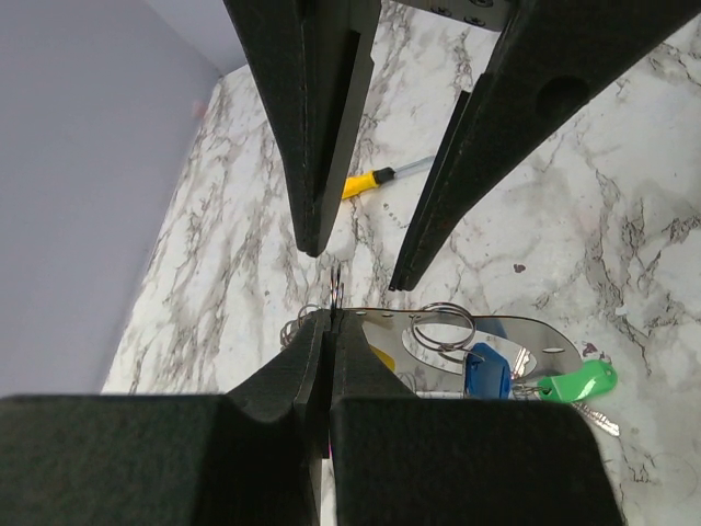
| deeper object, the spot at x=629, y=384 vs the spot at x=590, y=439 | the spot at x=629, y=384 |
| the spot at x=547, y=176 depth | 35.4 cm |
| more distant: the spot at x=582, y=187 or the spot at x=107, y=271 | the spot at x=107, y=271 |
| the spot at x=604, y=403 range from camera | 26.8 cm |
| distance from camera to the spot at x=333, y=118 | 10.6 cm |
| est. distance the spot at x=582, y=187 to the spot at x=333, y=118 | 29.4 cm |
